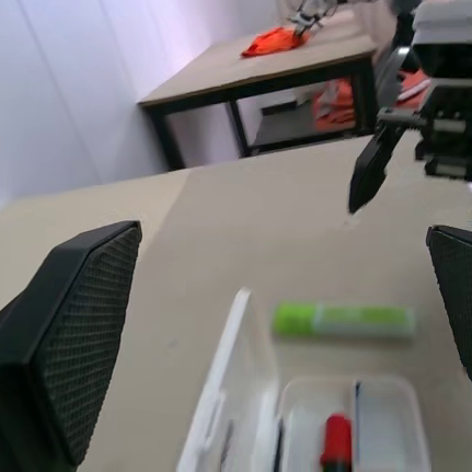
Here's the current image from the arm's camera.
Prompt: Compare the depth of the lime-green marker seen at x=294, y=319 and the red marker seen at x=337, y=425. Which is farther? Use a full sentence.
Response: As for the lime-green marker seen at x=294, y=319 and the red marker seen at x=337, y=425, the farther away is the lime-green marker.

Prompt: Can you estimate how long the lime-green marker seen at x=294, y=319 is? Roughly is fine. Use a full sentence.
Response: Lengthwise, the lime-green marker seen at x=294, y=319 comes in at around 115 millimeters.

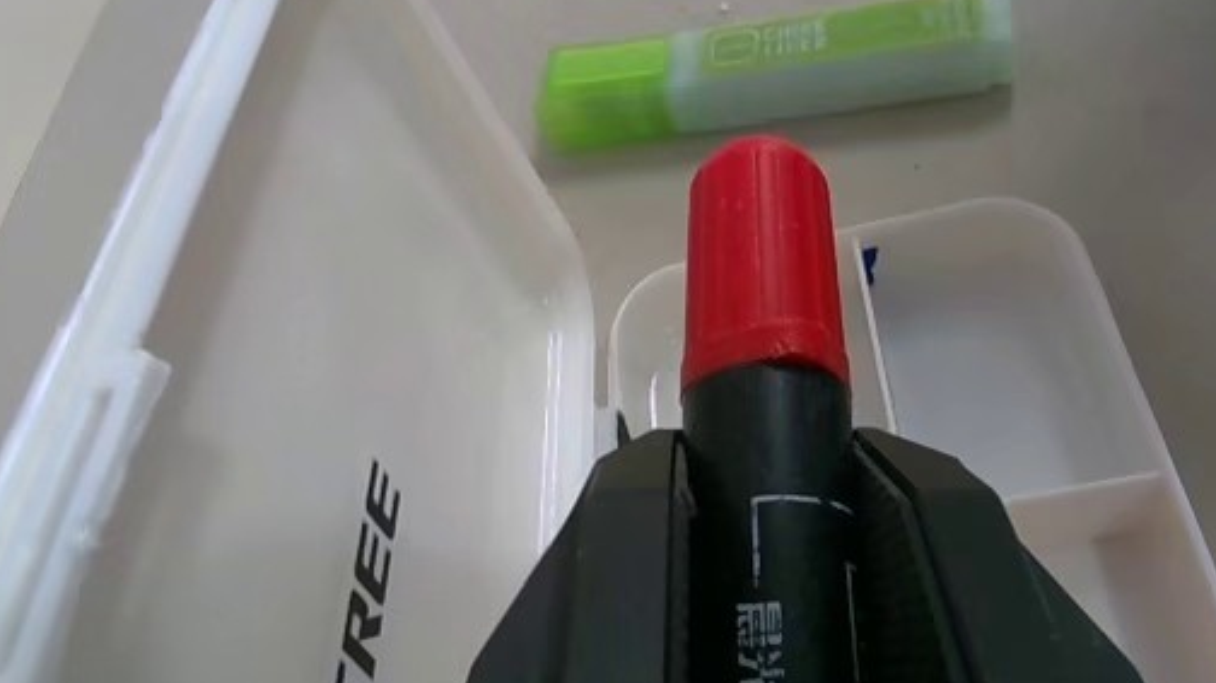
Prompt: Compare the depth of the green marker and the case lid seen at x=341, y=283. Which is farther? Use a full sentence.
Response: As for the green marker and the case lid seen at x=341, y=283, the farther away is the green marker.

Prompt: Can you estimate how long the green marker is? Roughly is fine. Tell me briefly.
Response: Lengthwise, the green marker comes in at around 116 millimeters.

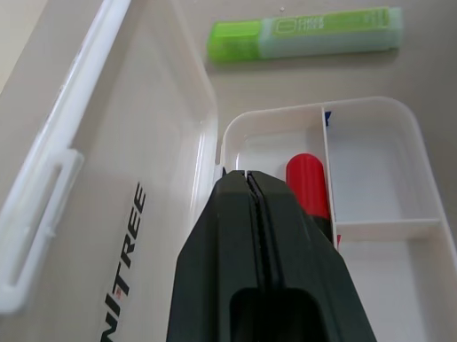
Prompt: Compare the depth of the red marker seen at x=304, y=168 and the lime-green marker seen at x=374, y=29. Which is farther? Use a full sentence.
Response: As for the red marker seen at x=304, y=168 and the lime-green marker seen at x=374, y=29, the farther away is the lime-green marker.

